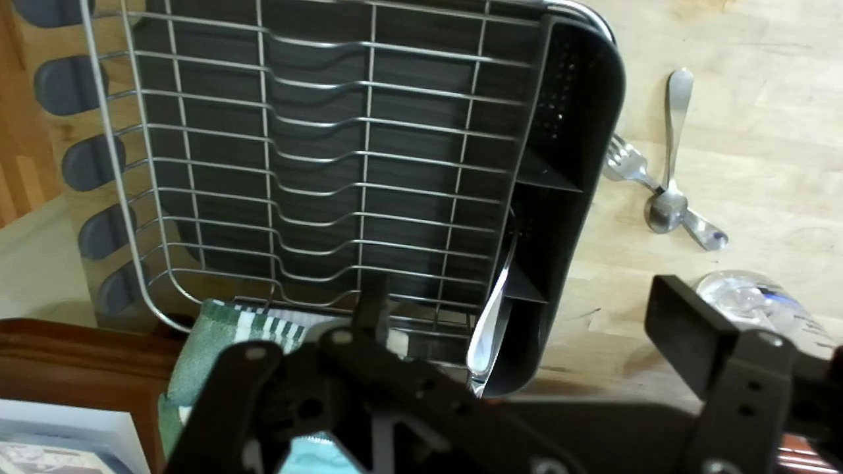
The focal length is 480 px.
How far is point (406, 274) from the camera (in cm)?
49.2
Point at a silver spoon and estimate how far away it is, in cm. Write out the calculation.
Position in the image: (666, 208)
Opposite edges: (661, 233), (690, 72)
Span in pixels = √((690 − 661)² + (233 − 72)²) = 164 px
Real span ≈ 15.8 cm
Distance = focal length × real span / span in pixels = 480 × 15.8 / 164 = 46.2 cm
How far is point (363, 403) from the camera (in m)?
0.099
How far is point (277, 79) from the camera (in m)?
0.378
